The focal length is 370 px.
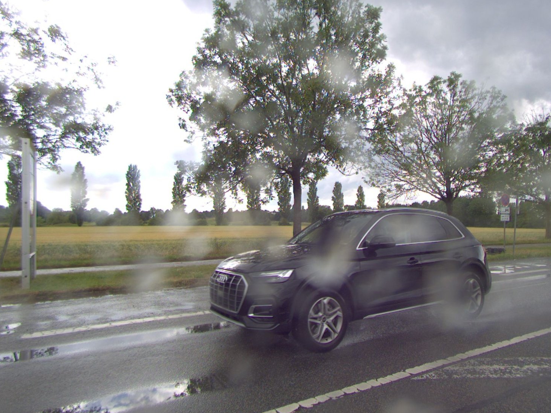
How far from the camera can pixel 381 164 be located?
27929 millimetres

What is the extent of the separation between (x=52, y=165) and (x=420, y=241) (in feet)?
54.2

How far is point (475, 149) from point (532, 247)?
27.9 feet

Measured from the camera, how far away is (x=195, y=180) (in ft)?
57.8

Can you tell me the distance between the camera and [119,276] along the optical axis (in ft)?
32.7

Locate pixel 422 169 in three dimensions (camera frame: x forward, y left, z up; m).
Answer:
(25.19, -9.90, 2.42)

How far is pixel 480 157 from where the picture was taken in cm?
2806

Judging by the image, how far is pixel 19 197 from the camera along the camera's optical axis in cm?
817

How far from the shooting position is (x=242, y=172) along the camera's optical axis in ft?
63.7

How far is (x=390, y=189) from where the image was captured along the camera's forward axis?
27859 millimetres

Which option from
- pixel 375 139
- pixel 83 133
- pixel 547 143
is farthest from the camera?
pixel 547 143

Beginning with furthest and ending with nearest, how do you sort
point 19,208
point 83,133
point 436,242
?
point 83,133, point 19,208, point 436,242

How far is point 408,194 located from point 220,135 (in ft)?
47.4

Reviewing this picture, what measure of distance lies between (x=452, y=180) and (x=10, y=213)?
23.3m

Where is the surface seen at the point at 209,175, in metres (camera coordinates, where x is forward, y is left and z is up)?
(18.16, 3.22, 1.45)

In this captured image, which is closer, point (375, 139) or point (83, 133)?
point (83, 133)

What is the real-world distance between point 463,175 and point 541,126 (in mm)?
14946

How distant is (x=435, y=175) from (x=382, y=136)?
18.7 feet

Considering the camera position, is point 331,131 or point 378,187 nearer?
point 331,131

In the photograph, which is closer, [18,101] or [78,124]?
[18,101]

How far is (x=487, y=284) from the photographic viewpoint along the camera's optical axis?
6.07 metres

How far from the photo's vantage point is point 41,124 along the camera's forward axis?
1450cm

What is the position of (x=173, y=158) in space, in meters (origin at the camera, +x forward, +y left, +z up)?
(17.66, 4.83, 2.18)
